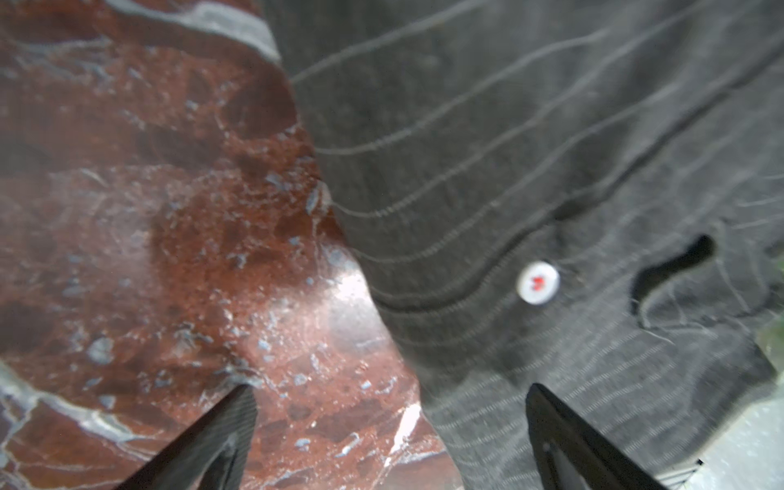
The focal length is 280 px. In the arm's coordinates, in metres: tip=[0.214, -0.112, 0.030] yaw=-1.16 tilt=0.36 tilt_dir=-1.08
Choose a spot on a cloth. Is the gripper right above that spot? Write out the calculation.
Cloth: at (567, 133)
Going straight down, the gripper lands at: (367, 350)
Error right in the image ~ 0.045 m
Error up in the image ~ 0.081 m
Image right, in the arm's axes = (cos(yaw), sin(yaw)) = (cos(-1.16), sin(-1.16)) = (0.399, -0.917)
Image up, in the arm's axes = (-sin(yaw), cos(yaw)) = (0.917, 0.399)
Move = error right * image right + error up * image up = 0.045 * (0.399, -0.917) + 0.081 * (0.917, 0.399) = (0.092, -0.009) m
New position = tip + move = (0.214, -0.112) + (0.092, -0.009) = (0.306, -0.121) m
Distance to move = sqrt(0.092**2 + (-0.009)**2) = 0.092 m
Lined up (within 0.02 m)? 0.092 >= 0.02, so no
